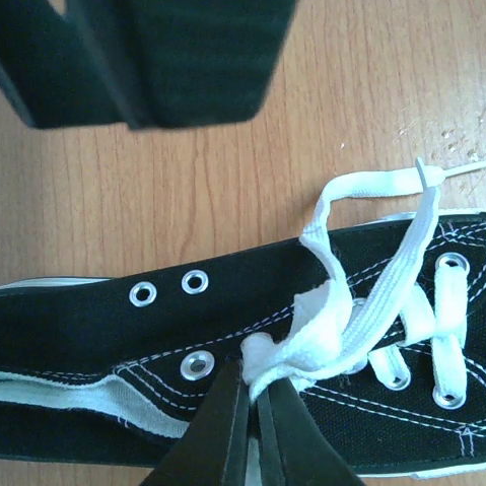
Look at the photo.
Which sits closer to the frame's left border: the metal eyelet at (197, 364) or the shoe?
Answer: the metal eyelet
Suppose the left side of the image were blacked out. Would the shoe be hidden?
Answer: no
